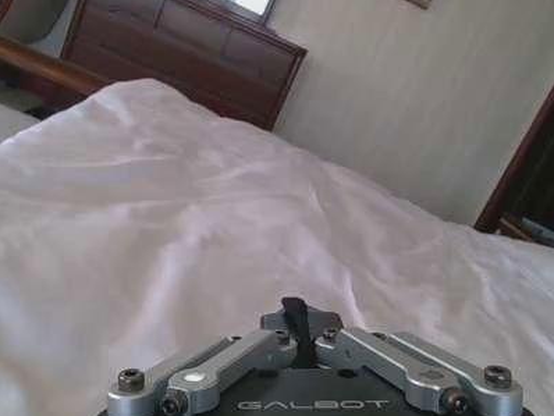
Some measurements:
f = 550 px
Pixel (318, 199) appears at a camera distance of 3ft.
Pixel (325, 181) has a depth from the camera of 4ft.
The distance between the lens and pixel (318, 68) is 11ft.
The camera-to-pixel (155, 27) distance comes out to 9ft.
